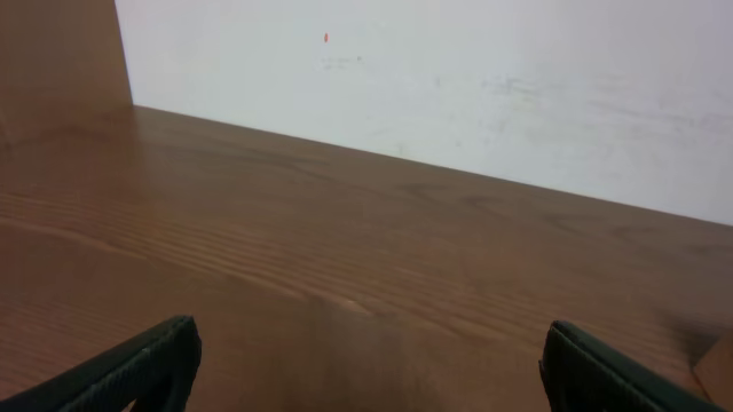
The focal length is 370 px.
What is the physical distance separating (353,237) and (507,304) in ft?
0.563

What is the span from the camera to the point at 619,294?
1.267 feet

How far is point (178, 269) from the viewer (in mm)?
336

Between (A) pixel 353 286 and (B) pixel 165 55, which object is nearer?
(A) pixel 353 286

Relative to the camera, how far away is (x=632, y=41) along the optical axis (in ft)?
1.577

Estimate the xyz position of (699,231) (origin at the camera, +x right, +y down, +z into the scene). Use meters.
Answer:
(0.479, 0.037, 0.533)

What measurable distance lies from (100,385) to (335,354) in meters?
0.235

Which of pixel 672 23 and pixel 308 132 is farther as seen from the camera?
pixel 308 132

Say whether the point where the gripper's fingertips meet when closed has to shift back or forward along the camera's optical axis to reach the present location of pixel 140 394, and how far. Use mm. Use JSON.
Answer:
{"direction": "back", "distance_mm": 22}

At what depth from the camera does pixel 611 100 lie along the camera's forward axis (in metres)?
0.519

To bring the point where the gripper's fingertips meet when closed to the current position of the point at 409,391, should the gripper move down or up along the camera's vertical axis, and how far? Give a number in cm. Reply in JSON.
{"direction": "down", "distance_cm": 9.8}

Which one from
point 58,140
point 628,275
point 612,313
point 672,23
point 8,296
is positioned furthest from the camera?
point 58,140

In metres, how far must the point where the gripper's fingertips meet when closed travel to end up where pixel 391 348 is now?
0.213

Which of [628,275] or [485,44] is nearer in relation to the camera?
[628,275]

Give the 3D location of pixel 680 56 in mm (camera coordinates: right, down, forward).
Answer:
(405, -195, 478)

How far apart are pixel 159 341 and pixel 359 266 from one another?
29.8 centimetres

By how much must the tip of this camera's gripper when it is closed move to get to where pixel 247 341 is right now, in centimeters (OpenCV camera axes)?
(-9.1, 6.9, 18.5)

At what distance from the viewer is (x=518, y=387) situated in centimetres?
27.8

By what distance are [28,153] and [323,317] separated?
0.463m

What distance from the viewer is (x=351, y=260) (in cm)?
37.9

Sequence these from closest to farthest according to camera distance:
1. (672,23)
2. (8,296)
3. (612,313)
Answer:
(8,296) → (612,313) → (672,23)

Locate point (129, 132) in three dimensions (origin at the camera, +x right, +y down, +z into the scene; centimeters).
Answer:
(-37.1, -11.5, 57.2)

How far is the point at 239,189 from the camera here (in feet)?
1.534

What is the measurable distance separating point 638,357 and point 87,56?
2.660 feet

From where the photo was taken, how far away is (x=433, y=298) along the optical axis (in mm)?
347

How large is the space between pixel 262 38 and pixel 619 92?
52.6 cm

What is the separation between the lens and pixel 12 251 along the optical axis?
327 millimetres
